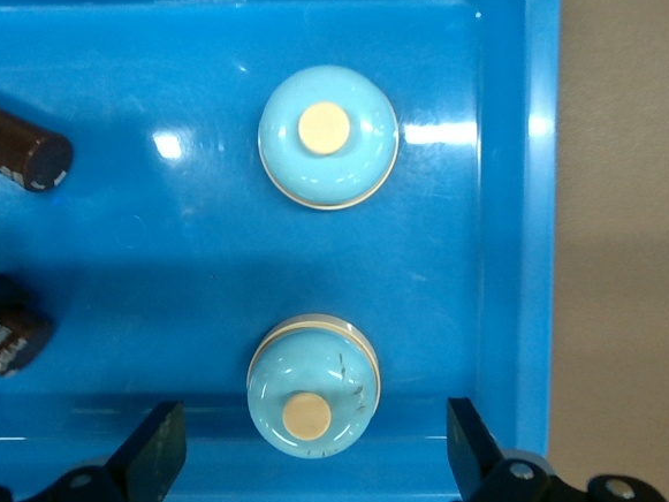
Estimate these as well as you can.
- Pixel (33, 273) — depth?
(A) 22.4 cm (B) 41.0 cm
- (A)
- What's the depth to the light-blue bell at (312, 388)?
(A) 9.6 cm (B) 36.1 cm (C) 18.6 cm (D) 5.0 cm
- (C)
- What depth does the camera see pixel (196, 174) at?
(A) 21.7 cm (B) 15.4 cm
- (A)
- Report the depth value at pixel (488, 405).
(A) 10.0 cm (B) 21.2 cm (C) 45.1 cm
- (B)
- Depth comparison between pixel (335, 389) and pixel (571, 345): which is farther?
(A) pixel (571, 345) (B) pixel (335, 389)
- (A)
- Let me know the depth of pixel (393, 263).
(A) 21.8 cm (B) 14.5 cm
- (A)
